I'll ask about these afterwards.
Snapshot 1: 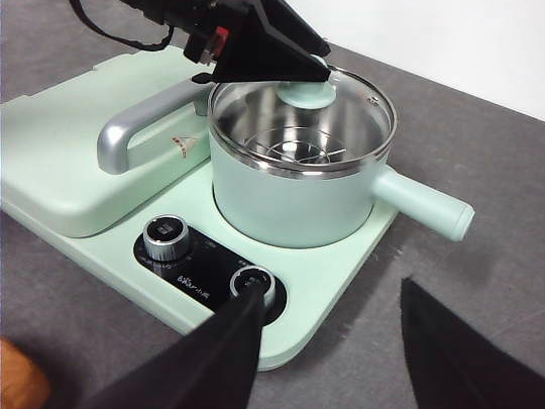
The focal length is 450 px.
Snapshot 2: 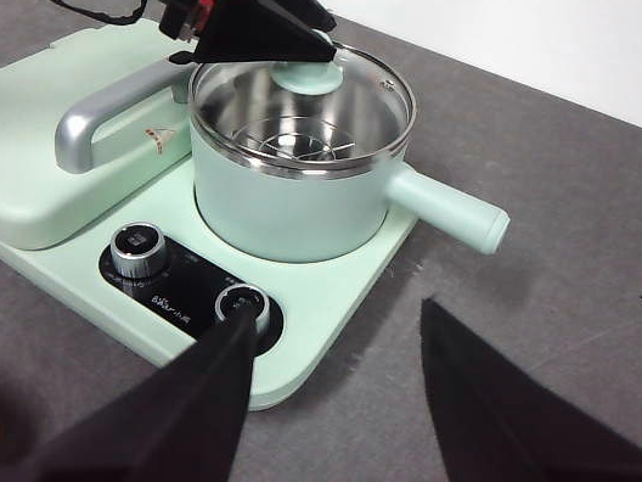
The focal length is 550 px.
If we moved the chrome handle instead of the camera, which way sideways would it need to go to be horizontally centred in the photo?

right

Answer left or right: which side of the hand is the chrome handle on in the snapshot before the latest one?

left

